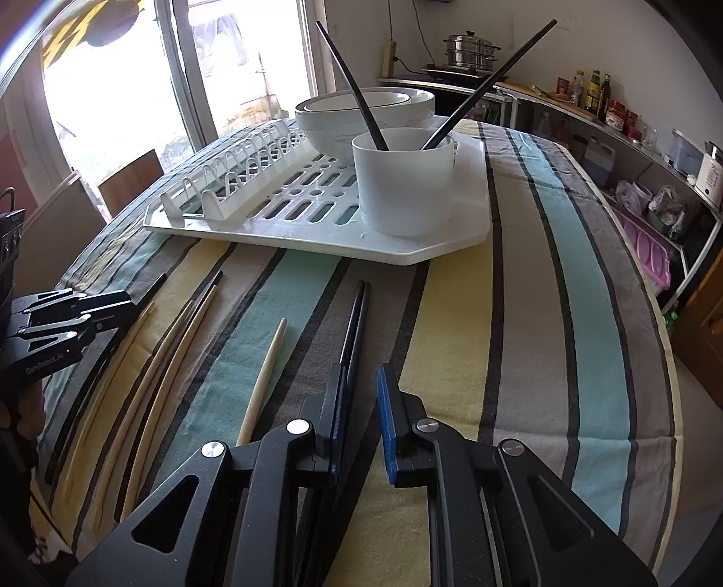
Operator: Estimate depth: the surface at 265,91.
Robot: That's 210 cm.
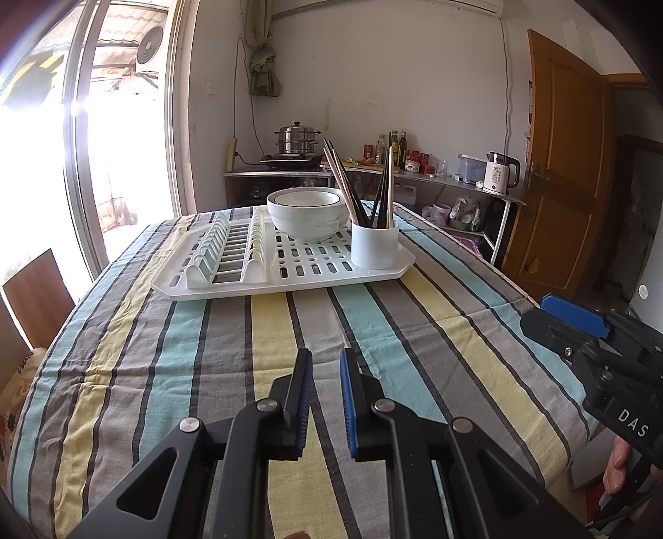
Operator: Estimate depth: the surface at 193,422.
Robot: That's 7 cm.
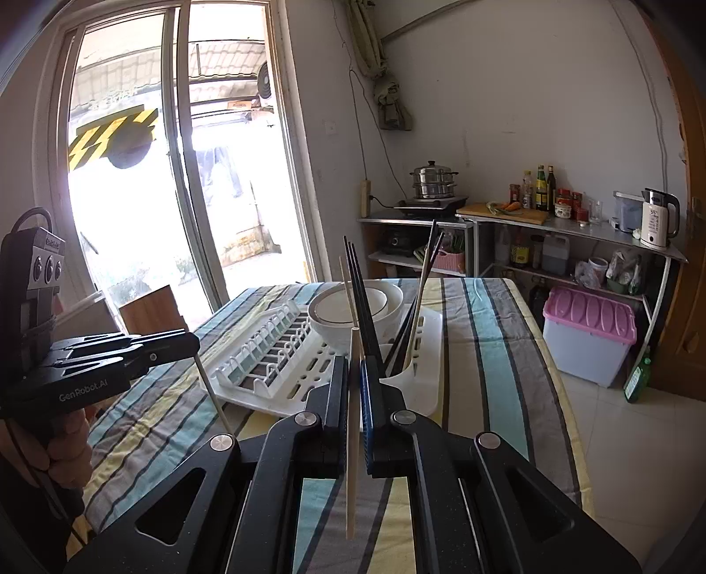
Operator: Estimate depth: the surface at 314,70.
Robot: That's 117 cm.
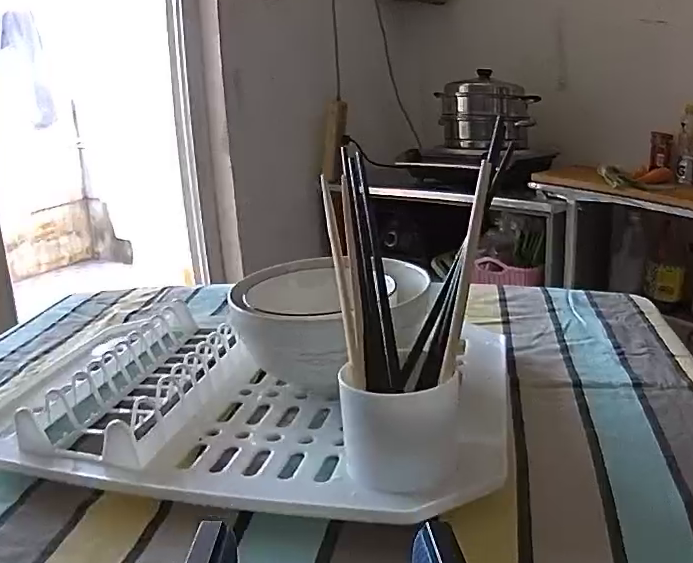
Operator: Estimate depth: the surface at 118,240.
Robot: That's 300 cm.
